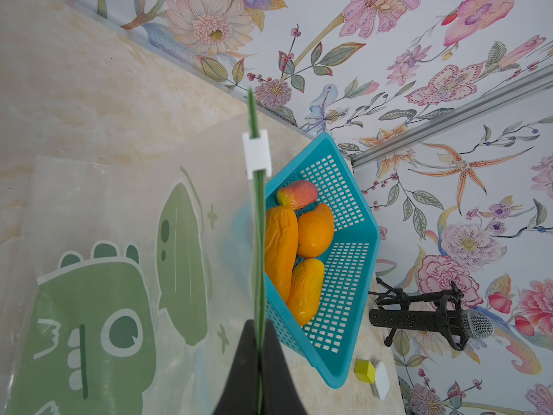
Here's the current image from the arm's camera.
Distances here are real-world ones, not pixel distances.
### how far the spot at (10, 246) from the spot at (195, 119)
About 28 cm.

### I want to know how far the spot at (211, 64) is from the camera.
About 44 cm.

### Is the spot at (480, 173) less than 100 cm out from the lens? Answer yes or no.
Yes.

